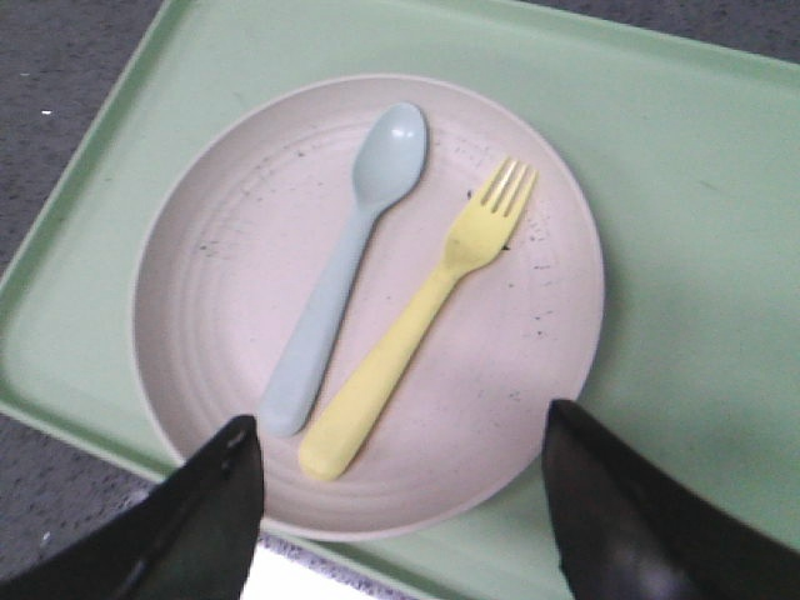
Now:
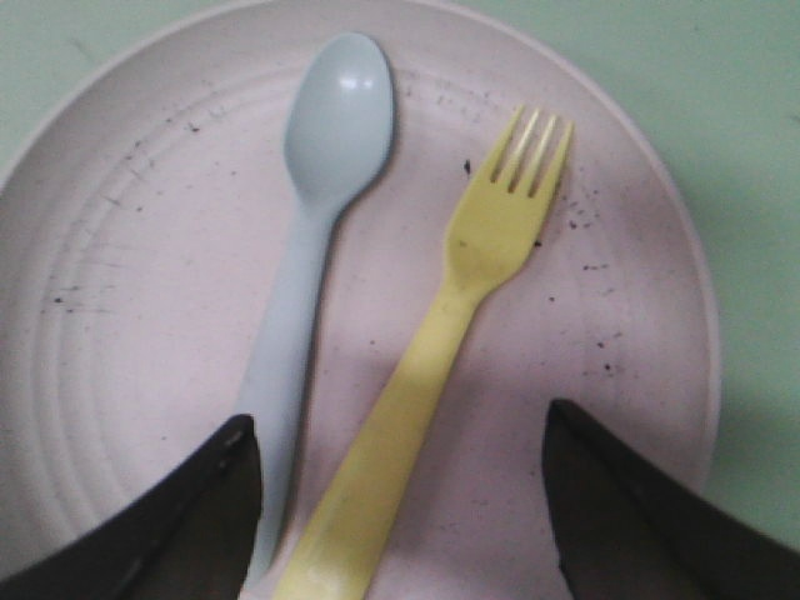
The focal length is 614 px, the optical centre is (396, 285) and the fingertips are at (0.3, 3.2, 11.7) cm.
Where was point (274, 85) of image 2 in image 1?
[353, 131]
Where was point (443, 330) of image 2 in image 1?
[432, 292]
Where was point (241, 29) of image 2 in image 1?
[338, 95]
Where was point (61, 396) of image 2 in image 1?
[196, 306]
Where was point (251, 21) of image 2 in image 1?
[345, 91]
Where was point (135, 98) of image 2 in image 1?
[268, 131]
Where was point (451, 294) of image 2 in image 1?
[442, 270]
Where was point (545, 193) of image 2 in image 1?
[515, 215]
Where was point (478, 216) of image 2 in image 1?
[468, 225]
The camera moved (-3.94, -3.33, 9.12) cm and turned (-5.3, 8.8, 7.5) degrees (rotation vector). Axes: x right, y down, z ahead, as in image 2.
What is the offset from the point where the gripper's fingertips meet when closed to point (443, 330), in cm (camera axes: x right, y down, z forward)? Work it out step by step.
In image 1: (432, 292)
Lens distortion: small
Without the rotation = (432, 292) rotated by (5.3, -8.8, -7.5) degrees = (335, 236)
Shift in x = 335 - 443 = -108 px
Pixels from centre = 335 - 396 = -61 px
Depth = (focal length × move right - pixels from centre × move ahead) / shift = (614 × (-3.94) - (-61) × 9.12) / (-108) = (-2419.16 - (-556.32)) / (-108) = -1862.84 / (-108) = 17.2 cm
Right of the camera = (x - centre x) × depth / focal length = (443 - 396) × 17.2 / 614 = 1.3 cm
Down from the camera = (y - centre y) × depth / focal length = (330 - 285) × 17.2 / 614 = 1.3 cm
Offset = (right, down, depth) - fingertips = (1.3, 1.3, 17.2) - (0.3, 3.2, 11.7) = (1.0, -1.9, 5.5) cm
If I closed now, would that point be between the fingertips? no
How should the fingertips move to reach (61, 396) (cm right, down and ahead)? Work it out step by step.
In image 1: (196, 306)
Lens distortion: small
Without the rotation = (196, 306) rotated by (5.3, -8.8, -7.5) degrees = (87, 283)
Shift in y = 283 - 396 = -113 px
Pixels from centre = 283 - 285 = -2 px
Depth = (focal length × move down - pixels from centre × move ahead) / shift = (614 × (-3.33) - (-2) × 9.12) / (-113) = (-2044.62 - (-18.24)) / (-113) = -2026.38 / (-113) = 17.9 cm
Right of the camera ≈ -9.6 cm
Down from the camera ≈ 3.2 cm
Offset = (right, down, depth) - fingertips = (-9.6, 3.2, 17.9) - (0.3, 3.2, 11.7) = (-9.9, 0.0, 6.2) cm
If I closed now, would that point be between the fingertips? no
